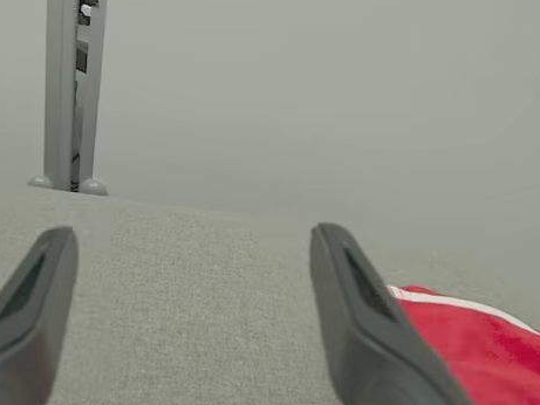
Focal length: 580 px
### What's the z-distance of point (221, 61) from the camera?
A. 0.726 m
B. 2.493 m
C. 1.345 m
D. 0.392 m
A. 0.726 m

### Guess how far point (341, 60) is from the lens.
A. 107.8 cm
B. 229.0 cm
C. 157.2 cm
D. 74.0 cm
D. 74.0 cm

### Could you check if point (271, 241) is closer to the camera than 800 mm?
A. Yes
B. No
A. Yes

